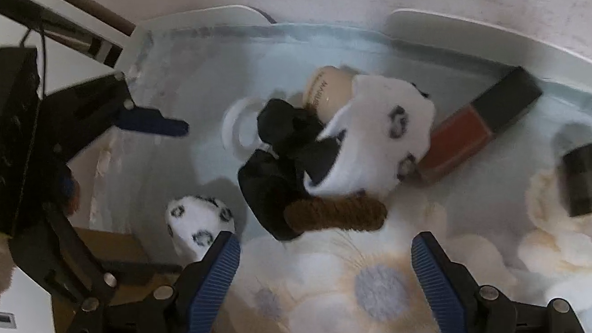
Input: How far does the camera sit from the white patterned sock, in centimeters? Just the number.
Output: 10.9
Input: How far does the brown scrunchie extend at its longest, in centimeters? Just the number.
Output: 4.8
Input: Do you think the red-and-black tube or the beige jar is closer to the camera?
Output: red-and-black tube
